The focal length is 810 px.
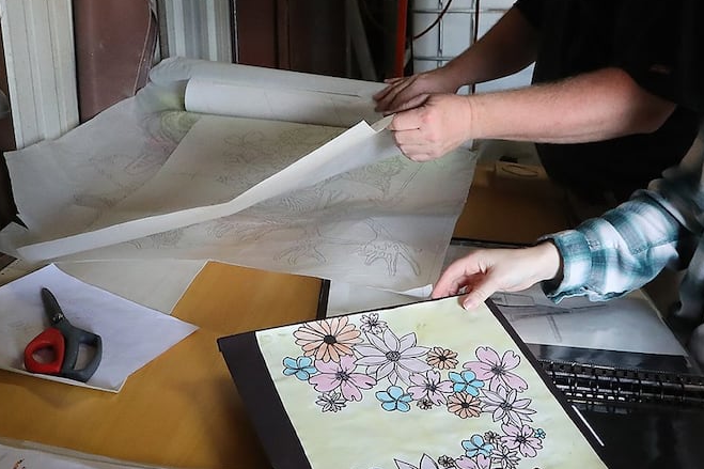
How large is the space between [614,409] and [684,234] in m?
0.34

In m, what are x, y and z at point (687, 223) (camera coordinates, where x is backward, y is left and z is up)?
(-1.05, -0.42, 0.02)

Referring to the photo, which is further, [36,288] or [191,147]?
[191,147]

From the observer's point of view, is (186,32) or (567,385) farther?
(186,32)

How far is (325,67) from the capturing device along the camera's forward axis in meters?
3.34

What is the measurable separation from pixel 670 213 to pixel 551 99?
28 centimetres

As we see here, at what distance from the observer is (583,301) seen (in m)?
1.04

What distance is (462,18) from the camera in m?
2.90

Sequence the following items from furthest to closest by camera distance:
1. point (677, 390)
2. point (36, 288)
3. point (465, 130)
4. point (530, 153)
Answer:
point (530, 153) → point (465, 130) → point (36, 288) → point (677, 390)

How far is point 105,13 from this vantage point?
1.39m

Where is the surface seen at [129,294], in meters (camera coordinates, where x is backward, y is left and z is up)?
(-1.02, 0.28, -0.07)

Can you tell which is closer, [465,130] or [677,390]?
[677,390]

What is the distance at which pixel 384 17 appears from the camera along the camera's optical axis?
4117mm

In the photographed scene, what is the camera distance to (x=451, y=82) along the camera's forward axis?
1.59m

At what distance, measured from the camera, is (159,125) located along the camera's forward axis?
4.83 feet

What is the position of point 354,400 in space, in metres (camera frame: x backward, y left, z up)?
(-0.78, 0.00, -0.15)

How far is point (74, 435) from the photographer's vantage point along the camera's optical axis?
2.56 ft

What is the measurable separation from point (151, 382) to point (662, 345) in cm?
57

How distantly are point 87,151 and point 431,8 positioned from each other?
1.86 metres

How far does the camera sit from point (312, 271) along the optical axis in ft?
3.45

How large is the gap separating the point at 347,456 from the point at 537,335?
1.08 ft

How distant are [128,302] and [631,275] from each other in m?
0.61

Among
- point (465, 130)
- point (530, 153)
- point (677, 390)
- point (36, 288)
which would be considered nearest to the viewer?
point (677, 390)
